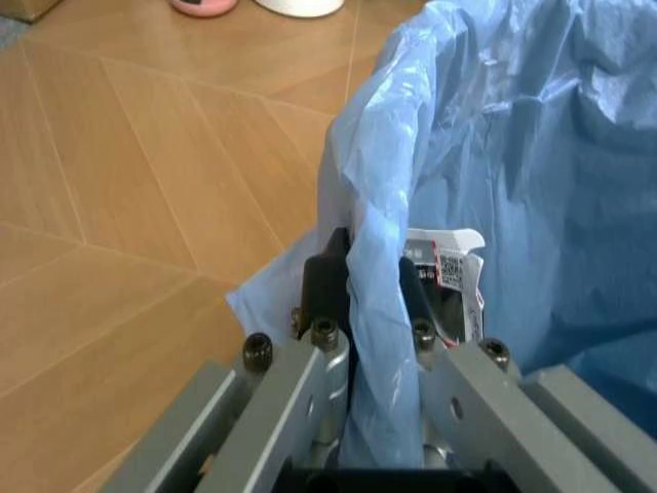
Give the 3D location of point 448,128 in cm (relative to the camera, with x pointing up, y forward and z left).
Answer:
(4.6, 16.9, -6.1)

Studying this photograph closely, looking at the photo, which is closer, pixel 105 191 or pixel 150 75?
pixel 105 191

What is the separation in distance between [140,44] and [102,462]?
0.748 meters

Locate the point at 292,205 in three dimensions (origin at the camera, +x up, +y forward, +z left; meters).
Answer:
(0.063, 0.656, 0.070)

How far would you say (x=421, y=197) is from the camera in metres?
0.185

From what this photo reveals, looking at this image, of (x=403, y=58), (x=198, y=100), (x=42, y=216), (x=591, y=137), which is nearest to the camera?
(x=403, y=58)

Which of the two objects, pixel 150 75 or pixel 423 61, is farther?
pixel 150 75

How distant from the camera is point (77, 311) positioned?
0.501 metres

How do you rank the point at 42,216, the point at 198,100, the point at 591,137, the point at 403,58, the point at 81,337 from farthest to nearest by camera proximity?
the point at 198,100 → the point at 42,216 → the point at 81,337 → the point at 591,137 → the point at 403,58

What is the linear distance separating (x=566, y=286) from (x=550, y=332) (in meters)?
0.024

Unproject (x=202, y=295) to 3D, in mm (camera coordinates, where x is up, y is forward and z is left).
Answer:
(-57, 541, 204)

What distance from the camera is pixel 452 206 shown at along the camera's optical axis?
0.613 feet

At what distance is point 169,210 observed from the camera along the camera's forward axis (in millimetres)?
611

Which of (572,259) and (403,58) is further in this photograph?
(572,259)

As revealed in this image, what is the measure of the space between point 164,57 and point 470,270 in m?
0.888

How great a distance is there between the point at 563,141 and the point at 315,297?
0.484 feet

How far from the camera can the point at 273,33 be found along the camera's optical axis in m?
0.942

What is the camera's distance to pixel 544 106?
0.531 feet

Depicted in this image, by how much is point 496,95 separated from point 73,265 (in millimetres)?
624

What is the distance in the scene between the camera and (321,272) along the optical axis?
11.1 cm

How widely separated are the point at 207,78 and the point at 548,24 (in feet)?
2.628

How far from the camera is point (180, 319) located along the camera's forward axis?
518 mm

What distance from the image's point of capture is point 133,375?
47.0 centimetres
